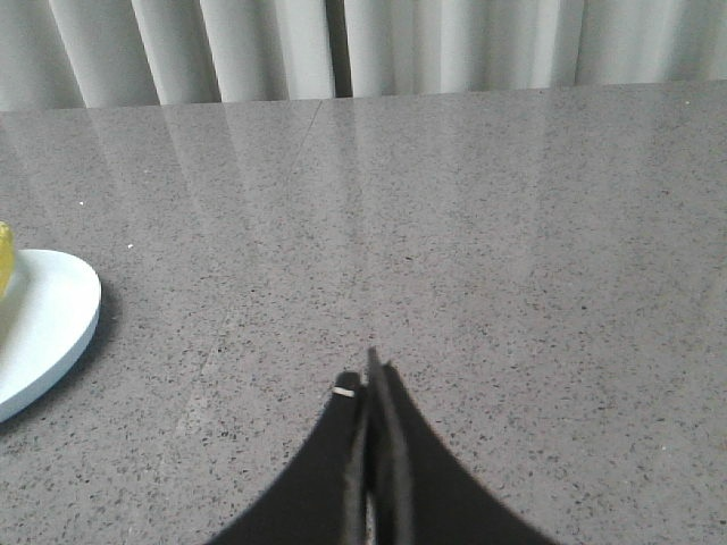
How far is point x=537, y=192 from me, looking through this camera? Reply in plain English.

I'd estimate 484mm.

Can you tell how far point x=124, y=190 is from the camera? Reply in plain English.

Close to 553mm.

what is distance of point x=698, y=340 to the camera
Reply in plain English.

I'd estimate 328mm.

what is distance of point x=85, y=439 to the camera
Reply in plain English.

I'd say 304mm.

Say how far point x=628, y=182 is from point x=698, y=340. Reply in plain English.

My estimate is 197mm.

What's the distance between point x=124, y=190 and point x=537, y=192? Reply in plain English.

About 391mm, straight-line.

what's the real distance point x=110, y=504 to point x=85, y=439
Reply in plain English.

Roughly 48mm in a straight line.

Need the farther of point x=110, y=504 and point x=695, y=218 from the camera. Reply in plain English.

I'd go with point x=695, y=218.

